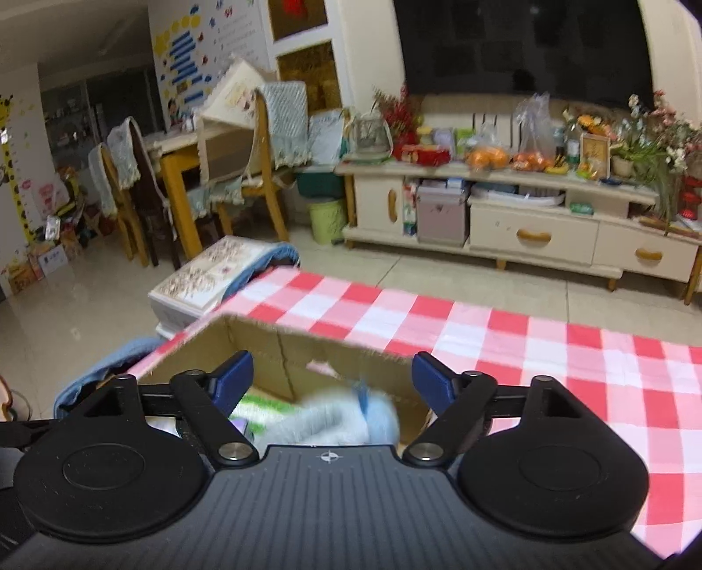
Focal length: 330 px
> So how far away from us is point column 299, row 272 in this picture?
0.538 m
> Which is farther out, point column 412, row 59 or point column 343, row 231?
point column 343, row 231
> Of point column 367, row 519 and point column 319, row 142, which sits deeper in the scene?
point column 319, row 142
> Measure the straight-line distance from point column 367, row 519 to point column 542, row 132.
1.268 m
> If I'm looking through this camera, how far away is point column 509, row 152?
1.022 m
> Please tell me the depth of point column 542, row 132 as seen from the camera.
0.915 m
